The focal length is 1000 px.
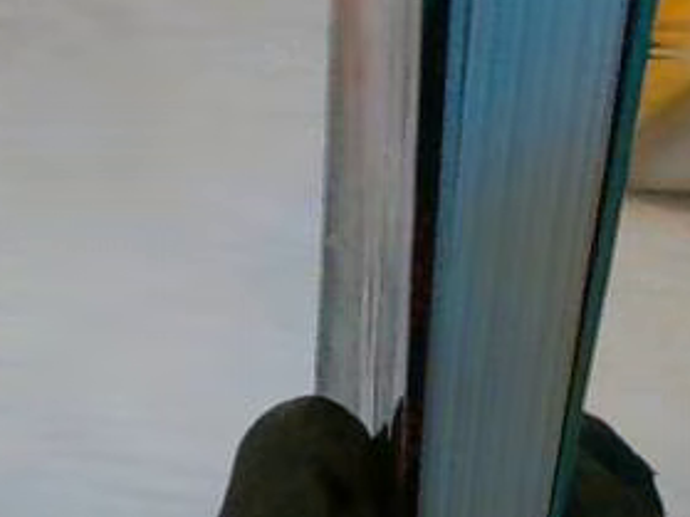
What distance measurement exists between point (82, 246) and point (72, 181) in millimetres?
61

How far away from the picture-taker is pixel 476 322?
0.197ft

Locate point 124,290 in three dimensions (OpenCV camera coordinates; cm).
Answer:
(-9.5, 1.4, 43.0)

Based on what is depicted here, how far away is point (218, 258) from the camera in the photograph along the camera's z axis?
443 millimetres

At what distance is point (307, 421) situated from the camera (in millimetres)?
83

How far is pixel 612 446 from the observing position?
8.1cm

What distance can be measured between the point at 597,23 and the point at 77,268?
16.07 inches

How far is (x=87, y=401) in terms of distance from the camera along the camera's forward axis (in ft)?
1.238

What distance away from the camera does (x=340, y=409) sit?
8.7 cm

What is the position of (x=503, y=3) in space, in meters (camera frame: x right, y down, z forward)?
(0.009, -0.014, 0.058)

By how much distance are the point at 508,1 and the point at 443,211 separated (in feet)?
0.040

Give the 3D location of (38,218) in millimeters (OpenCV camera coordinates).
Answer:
(-147, -18, 481)

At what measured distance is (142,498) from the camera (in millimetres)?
344

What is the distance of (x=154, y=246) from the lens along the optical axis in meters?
0.454

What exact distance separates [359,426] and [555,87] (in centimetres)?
3.6

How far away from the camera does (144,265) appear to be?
44.2 centimetres

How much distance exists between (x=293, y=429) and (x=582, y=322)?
1.19 inches
